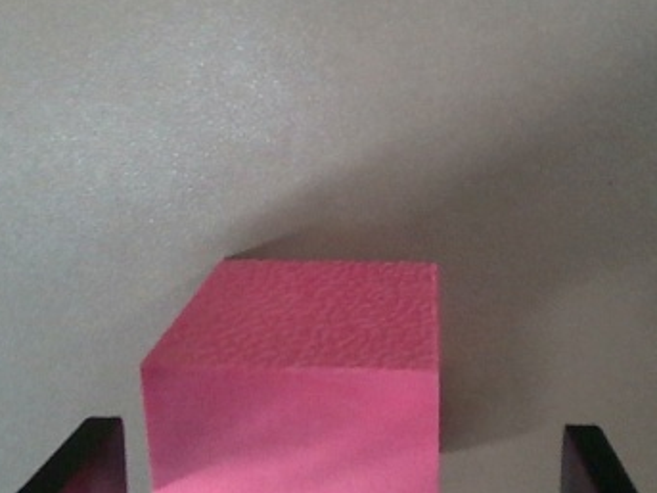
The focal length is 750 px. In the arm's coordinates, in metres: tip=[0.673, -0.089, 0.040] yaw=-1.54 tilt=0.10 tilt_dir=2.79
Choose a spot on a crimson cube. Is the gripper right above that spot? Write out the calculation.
Crimson cube: pixel (299, 461)
Going straight down, the gripper lands at: (344, 462)
Error right in the image ≈ -0.008 m
Error up in the image ≈ 0.008 m
Image right, in the arm's axes = (cos(yaw), sin(yaw)) = (cos(-1.54), sin(-1.54)) = (0.031, -1.000)
Image up, in the arm's axes = (-sin(yaw), cos(yaw)) = (1.000, 0.031)
Move = error right × image right + error up × image up = -0.008 × (0.031, -1.000) + 0.008 × (1.000, 0.031) = (0.008, 0.008) m
Goal = tip + move = (0.673, -0.089) + (0.008, 0.008) = (0.681, -0.081) m
Length of the move = √(0.008² + 0.008²) = 0.011 m
Lined up (within 0.02 m)? 0.011 < 0.02, so yes
